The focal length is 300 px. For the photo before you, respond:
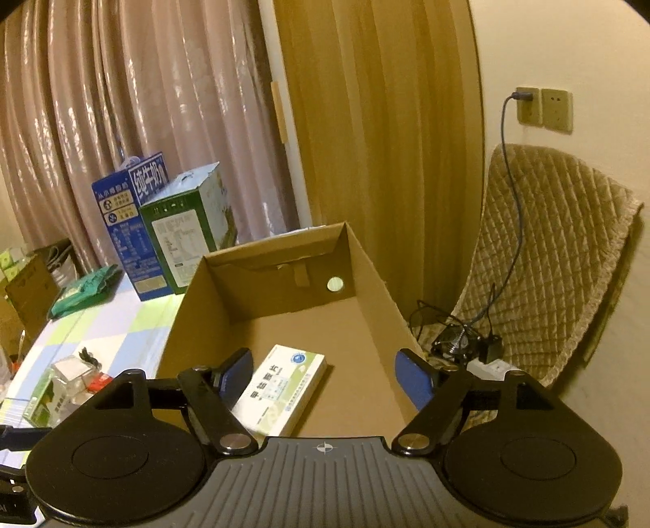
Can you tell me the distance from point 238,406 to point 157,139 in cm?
146.3

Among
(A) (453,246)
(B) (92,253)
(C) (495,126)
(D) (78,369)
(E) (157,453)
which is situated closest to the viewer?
(E) (157,453)

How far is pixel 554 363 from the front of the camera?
0.48 m

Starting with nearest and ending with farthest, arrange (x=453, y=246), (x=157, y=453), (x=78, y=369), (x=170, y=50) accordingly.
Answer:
1. (x=157, y=453)
2. (x=78, y=369)
3. (x=453, y=246)
4. (x=170, y=50)

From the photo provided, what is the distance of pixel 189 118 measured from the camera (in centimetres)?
122.6

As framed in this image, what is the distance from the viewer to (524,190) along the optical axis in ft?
1.76

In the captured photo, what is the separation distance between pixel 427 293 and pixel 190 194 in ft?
2.44

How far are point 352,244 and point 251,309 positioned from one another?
189 millimetres

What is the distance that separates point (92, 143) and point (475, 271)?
1.82 meters

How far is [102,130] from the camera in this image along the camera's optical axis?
1.11 m

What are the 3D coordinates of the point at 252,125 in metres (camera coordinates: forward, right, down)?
(1.274, -0.336, -0.736)

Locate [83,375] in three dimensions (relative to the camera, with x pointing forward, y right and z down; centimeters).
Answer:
(36.6, -39.4, 15.4)

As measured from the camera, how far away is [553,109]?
1.366ft

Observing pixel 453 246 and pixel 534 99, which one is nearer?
pixel 534 99

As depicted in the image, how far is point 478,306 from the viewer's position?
76.4cm

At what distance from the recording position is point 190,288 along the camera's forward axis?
34.4cm

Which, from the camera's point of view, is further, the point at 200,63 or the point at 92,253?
the point at 92,253

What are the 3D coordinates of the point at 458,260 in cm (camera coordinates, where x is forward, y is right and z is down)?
(89.0, 42.0, -6.5)

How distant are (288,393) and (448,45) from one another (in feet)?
2.72

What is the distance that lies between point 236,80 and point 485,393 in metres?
1.52

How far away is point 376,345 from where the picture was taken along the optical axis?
38.9cm

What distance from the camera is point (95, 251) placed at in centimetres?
141.9

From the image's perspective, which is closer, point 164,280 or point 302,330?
point 302,330
